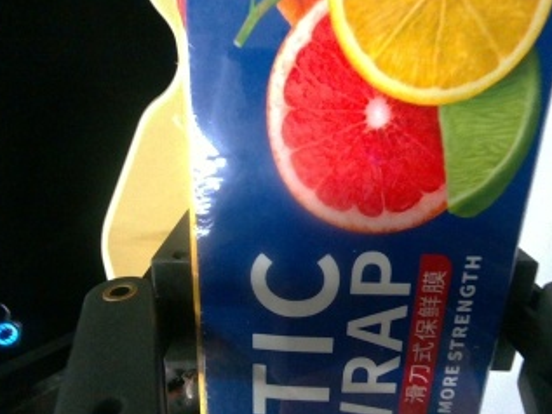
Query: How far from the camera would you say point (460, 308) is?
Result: 69 mm
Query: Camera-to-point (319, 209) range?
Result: 65 mm
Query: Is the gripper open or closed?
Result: It is open, with its black jaws spread apart on either side of an object.
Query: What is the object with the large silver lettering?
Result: It looks like a box of plastic wrap.
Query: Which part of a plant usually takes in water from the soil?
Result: The roots
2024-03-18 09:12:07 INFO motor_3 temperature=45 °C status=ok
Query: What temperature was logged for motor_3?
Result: 45 °C
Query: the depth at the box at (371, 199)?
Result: 64 mm
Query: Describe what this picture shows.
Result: A blue printed box with pictures of citrus fruit on it fills much of the view between black gripper jaws, with a dark area and a yellowish shape to the left.
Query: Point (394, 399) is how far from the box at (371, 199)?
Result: 43 mm
